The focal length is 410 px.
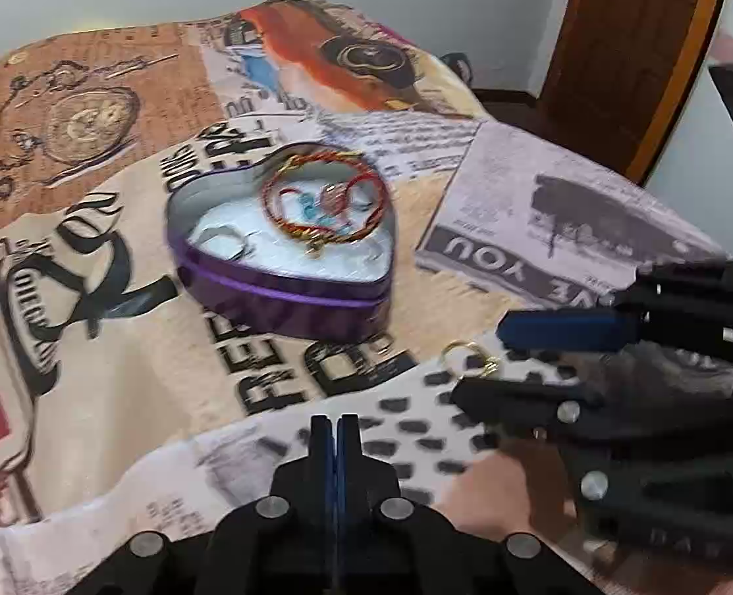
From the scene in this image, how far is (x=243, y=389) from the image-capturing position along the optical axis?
13.1 centimetres

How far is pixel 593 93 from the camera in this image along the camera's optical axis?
5.112 feet

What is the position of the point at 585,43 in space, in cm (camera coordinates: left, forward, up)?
(-107.1, 145.9, 123.7)

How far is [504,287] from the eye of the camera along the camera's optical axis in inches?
7.24

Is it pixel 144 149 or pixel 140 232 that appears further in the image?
pixel 144 149

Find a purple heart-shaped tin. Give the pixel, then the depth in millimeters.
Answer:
(283,290), 141 millimeters

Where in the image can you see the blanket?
(72, 330)

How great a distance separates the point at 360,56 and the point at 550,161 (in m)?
0.419

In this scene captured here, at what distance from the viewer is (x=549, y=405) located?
112 millimetres

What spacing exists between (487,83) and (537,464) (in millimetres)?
2108

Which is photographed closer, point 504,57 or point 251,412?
point 251,412

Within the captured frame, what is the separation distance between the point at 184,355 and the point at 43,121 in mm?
437

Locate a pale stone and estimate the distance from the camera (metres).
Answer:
[467, 357], 0.157 metres

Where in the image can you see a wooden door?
(645, 20)

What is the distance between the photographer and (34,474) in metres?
0.105

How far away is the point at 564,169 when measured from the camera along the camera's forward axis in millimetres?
277

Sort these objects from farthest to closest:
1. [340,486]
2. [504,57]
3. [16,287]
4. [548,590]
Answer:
[504,57], [16,287], [340,486], [548,590]

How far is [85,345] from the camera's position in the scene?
0.440 ft

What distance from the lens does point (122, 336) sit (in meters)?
0.139

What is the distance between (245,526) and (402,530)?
0.100ft

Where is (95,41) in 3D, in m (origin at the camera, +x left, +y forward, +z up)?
(0.416, 0.438, 0.422)
